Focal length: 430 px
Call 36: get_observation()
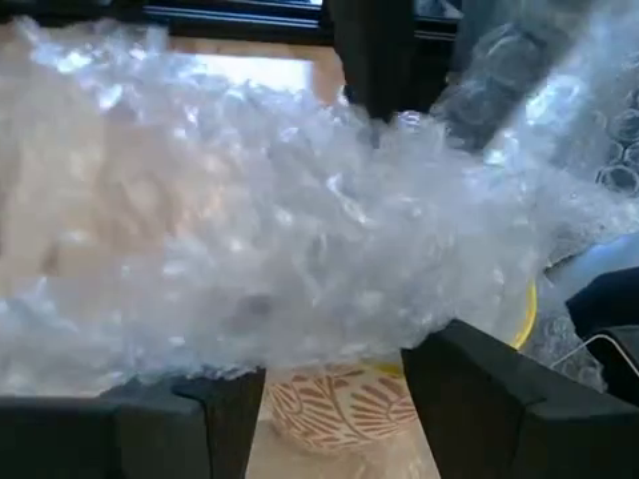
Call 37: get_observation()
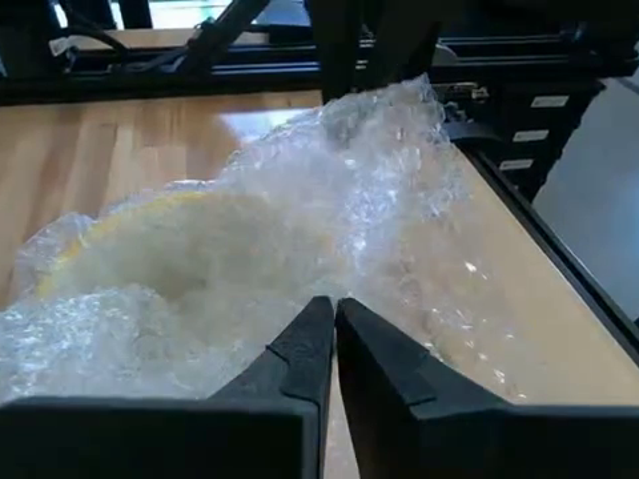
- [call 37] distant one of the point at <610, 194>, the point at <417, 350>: point at <610, 194>
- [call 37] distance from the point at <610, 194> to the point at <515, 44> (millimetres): 1180
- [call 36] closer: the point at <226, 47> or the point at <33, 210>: point at <33, 210>
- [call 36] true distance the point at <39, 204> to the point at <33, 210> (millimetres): 5
